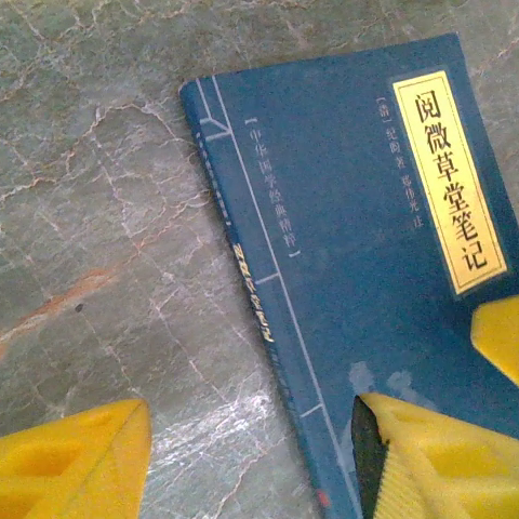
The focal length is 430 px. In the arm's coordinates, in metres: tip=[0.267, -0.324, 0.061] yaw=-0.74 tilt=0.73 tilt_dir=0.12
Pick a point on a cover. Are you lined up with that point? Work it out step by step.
Cover: pixel (360, 237)
Spot straight below the gripper: (177, 380)
Error right in the picture ≈ 0.067 m
Error up in the picture ≈ 0.047 m
Picture right, in the arm's axes = (cos(yaw), sin(yaw)) = (cos(-0.74), sin(-0.74)) = (0.738, -0.674)
Picture up, in the arm's axes = (-sin(yaw), cos(yaw)) = (0.674, 0.738)
Move = error right · picture right + error up · picture up = 0.067 · (0.738, -0.674) + 0.047 · (0.674, 0.738) = (0.081, -0.010) m
Goal = tip + move = (0.267, -0.324) + (0.081, -0.010) = (0.348, -0.334) m
Length of the move = √(0.081² + (-0.010)²) = 0.082 m
Lined up (within 0.02 m)? 0.082 ≥ 0.02, so no
